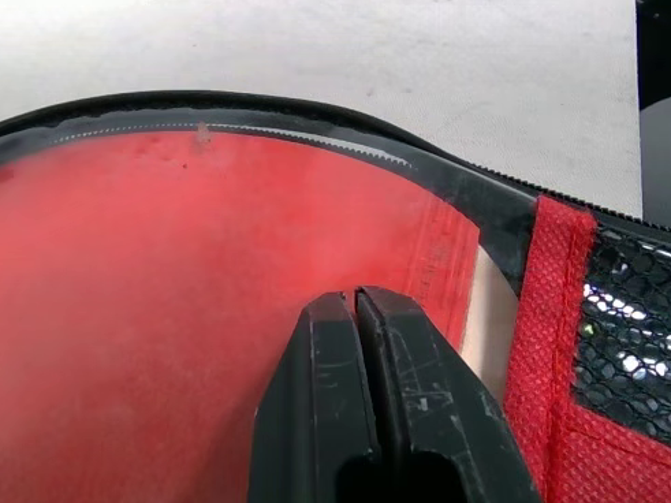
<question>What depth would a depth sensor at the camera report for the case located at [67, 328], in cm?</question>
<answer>10.7 centimeters</answer>
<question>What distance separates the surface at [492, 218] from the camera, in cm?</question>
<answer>12.4 centimeters</answer>
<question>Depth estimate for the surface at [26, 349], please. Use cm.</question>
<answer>10.4 centimeters</answer>
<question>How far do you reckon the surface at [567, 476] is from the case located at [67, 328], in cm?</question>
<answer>9.7 centimeters</answer>
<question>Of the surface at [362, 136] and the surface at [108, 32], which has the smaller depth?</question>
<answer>the surface at [362, 136]</answer>
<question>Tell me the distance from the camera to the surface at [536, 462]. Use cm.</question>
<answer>9.4 centimeters</answer>
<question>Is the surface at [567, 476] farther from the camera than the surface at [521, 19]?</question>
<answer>no</answer>
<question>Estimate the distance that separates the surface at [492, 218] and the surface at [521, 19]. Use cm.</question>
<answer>14.5 centimeters</answer>
